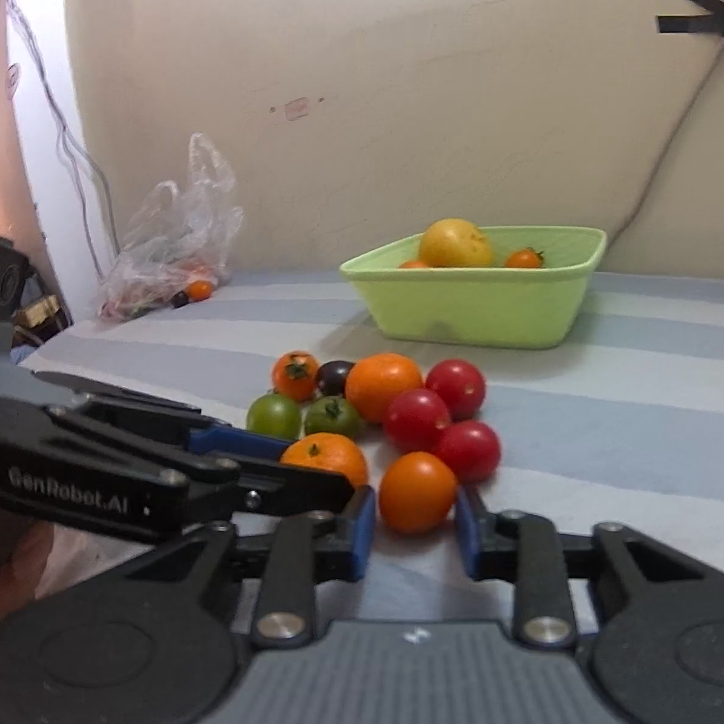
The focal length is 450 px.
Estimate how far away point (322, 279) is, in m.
0.529
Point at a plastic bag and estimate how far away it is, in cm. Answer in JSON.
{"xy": [179, 236], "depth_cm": 54.5}
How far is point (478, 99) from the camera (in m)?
0.384
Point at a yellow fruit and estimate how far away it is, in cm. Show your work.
Pixel: (452, 242)
Opposite edges: (419, 243), (489, 243)
Apparent size = 489 - 419 = 70 px
Real size: about 5.9 cm
Distance = focal length * real size / apparent size = 450 * 5.9 / 70 = 37.9 cm
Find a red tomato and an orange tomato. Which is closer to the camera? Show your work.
Red tomato: at (415, 422), depth: about 19.0 cm
Orange tomato: at (418, 488), depth: about 14.1 cm
Compare the depths: 14.1 < 19.0
Closer: orange tomato
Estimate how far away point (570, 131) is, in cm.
36.5
